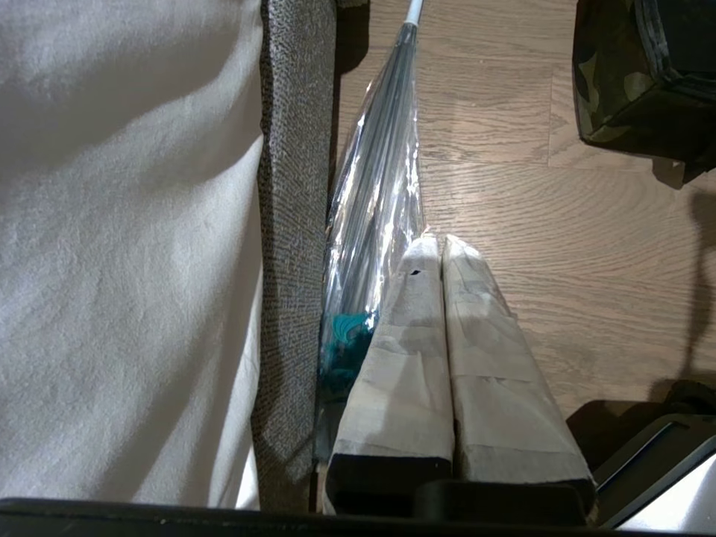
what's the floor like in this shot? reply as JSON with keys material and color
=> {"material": "wood or wood-look planks", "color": "light brown"}
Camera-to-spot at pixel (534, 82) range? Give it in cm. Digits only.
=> 60.1
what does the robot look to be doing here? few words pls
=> Possibly reaching for an item in clear plastic
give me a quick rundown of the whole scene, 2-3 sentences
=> Two gripper fingers wrapped in pale tape point down toward a long item in clear plastic with a teal patch near one end. On the left is a white cloth over a grey woven edge, like a bed or sofa. A camouflage-patterned bag sits at the top right, and part of a dark and silver object shows at the bottom right.
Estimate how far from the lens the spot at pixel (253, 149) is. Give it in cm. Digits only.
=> 26.5
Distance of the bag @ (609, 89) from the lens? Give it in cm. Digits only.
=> 51.6
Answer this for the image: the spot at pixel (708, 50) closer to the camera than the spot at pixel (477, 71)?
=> yes
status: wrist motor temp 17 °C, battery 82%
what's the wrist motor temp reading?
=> The wrist motor temperature is 17 °C.
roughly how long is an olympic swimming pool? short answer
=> 50 metres
